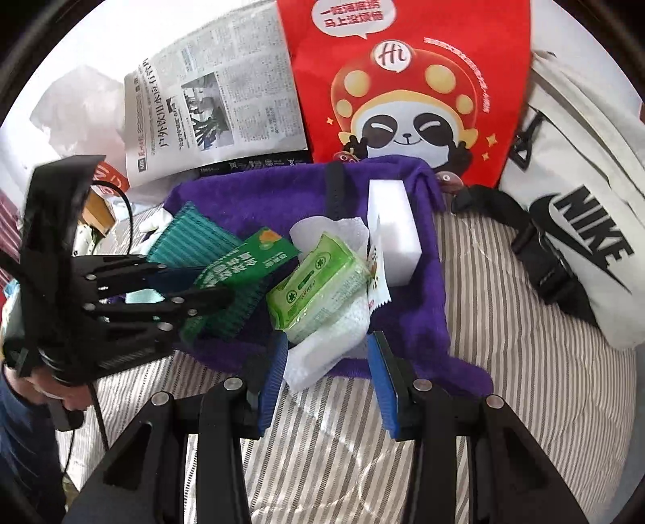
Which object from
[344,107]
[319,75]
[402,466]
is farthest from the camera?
[344,107]

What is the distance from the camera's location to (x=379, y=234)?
0.168 m

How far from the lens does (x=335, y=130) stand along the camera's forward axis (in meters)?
0.237

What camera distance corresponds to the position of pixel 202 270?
183 mm

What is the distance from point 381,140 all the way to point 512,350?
0.237 meters

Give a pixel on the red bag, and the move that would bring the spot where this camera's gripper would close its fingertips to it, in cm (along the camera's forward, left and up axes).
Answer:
(407,81), offset (3.7, -7.2, 21.2)

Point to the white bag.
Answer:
(580, 226)

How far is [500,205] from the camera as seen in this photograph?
218mm

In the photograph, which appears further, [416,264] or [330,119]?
[330,119]

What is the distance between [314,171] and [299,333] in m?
0.182

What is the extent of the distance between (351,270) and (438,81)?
189 millimetres

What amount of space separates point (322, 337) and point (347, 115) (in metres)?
0.215

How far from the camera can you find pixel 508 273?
0.645 feet

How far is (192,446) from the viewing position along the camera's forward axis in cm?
15.4

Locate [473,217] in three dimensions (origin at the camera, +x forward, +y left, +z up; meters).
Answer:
(0.236, -0.162, 0.063)

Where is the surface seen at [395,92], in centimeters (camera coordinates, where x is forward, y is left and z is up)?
(18.0, -6.4, 17.0)

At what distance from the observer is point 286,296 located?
18.0 cm

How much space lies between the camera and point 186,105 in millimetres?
229

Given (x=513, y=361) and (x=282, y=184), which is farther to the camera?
(x=282, y=184)
